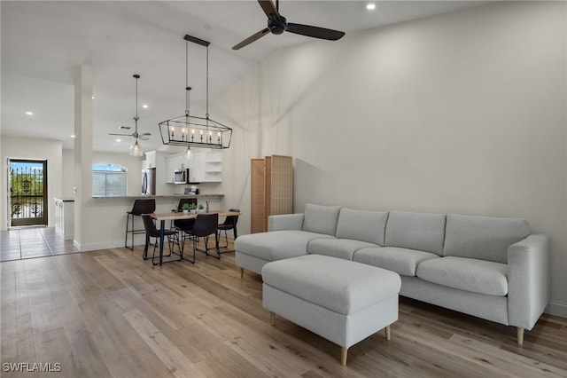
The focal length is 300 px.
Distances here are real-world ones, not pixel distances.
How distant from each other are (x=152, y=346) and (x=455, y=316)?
274 centimetres

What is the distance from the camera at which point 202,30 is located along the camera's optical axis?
4.89 m

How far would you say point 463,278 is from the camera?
2.58 m

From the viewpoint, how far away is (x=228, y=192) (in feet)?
23.3

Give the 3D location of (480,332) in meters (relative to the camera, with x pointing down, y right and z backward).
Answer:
(1.23, 1.69, -2.57)

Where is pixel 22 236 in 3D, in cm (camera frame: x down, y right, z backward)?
(115, -636, -730)

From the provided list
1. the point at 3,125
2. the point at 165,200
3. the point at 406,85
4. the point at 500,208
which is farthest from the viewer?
the point at 3,125

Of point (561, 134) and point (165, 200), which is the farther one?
point (165, 200)

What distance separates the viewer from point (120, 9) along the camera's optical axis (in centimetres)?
424

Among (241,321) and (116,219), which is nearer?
(241,321)

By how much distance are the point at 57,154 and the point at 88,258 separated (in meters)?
6.54

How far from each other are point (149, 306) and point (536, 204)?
4.04m

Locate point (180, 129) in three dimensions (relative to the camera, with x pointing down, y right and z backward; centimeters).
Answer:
(-106, -184, -534)

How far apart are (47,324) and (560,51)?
5.37 meters

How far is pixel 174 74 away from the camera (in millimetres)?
6152

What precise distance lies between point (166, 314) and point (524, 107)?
13.6 feet

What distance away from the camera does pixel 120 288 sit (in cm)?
354

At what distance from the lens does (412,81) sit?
12.9 feet

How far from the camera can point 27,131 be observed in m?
8.59

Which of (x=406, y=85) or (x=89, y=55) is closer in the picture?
(x=406, y=85)

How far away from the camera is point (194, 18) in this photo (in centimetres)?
452

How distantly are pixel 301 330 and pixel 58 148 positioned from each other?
10.5 metres

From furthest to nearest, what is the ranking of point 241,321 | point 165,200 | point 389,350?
point 165,200, point 241,321, point 389,350
